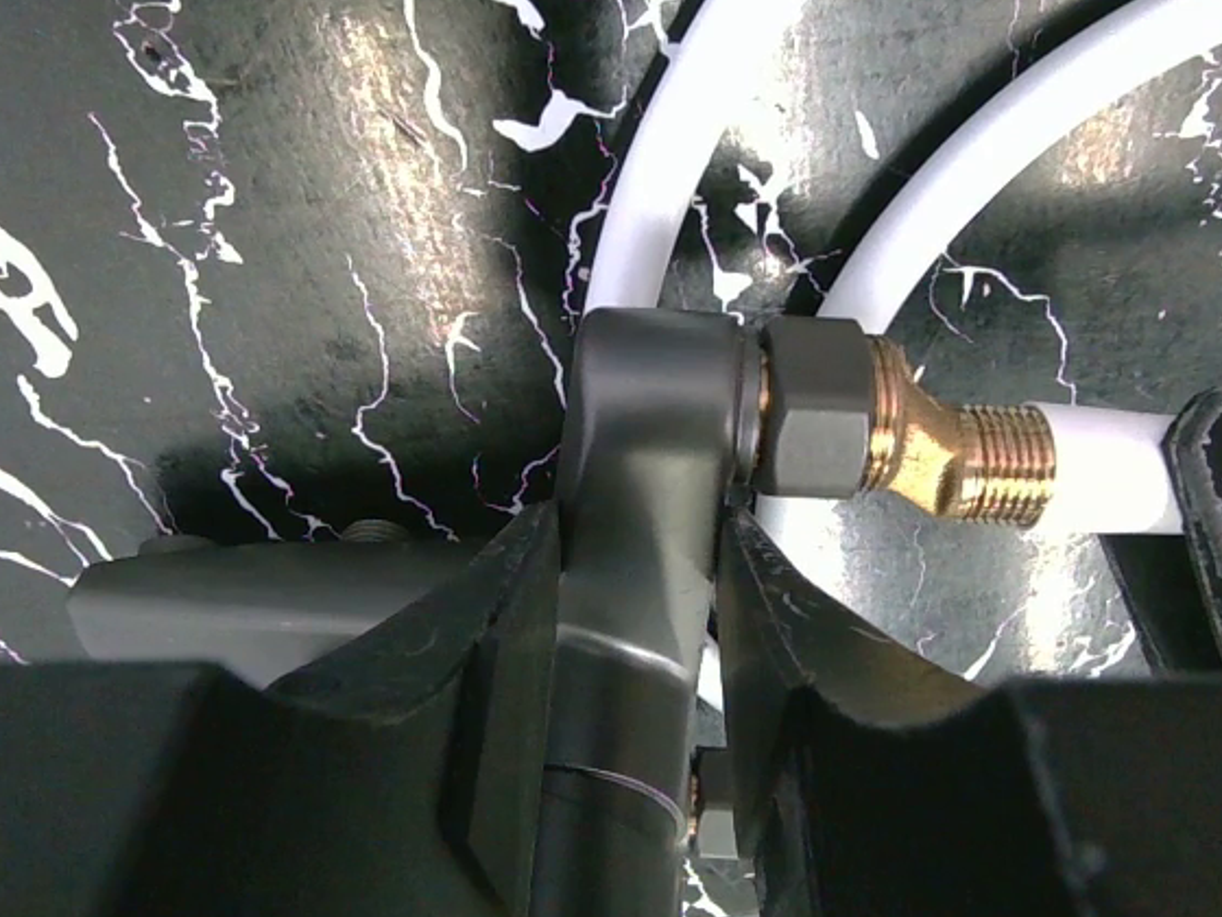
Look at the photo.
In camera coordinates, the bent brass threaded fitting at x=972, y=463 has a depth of 0.132 m.
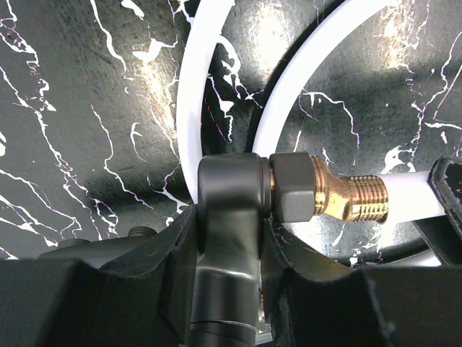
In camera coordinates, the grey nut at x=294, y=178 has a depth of 0.104 m.
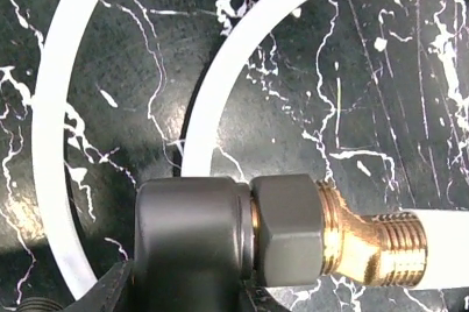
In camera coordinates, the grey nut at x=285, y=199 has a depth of 0.106 m.
